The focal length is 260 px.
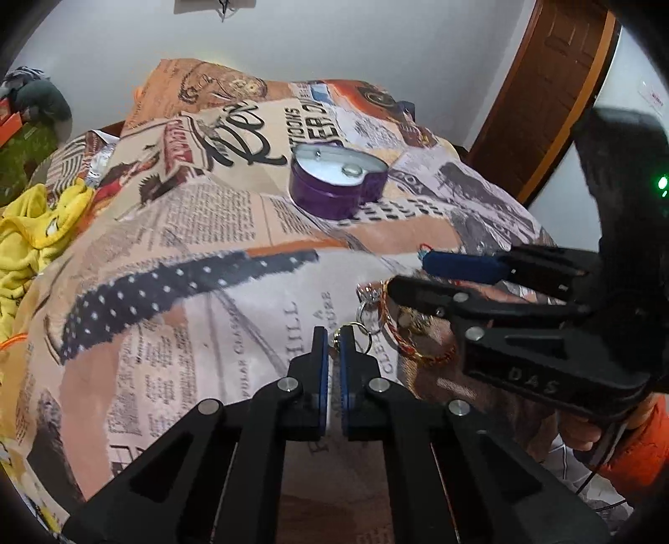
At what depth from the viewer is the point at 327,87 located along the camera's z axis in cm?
65.2

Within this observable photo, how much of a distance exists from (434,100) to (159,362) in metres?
2.084

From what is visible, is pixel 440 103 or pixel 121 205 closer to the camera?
pixel 121 205

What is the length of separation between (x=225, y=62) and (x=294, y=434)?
4.973ft

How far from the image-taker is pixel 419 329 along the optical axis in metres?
0.155

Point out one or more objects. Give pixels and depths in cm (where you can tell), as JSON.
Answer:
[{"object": "wooden door", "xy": [543, 96]}, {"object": "stone ring", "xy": [368, 297]}, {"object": "small gold ring", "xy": [336, 337]}, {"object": "purple heart-shaped tin", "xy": [336, 186], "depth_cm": 19.7}]

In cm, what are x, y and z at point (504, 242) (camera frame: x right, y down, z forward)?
(18.3, -2.9, 23.3)

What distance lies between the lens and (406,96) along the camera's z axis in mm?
1438

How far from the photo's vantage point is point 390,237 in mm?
209

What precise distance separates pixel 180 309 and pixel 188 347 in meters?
0.021

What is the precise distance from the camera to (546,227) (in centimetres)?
91.6

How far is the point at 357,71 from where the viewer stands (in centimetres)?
120.5

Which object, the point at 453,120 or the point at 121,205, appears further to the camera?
the point at 453,120

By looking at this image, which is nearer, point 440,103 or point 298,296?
point 298,296

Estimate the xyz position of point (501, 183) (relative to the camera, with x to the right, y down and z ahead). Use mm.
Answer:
(1349, -696, 1678)

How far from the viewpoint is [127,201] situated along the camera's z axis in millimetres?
205

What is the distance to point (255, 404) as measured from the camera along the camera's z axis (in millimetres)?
68

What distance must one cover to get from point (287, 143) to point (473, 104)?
2.139m
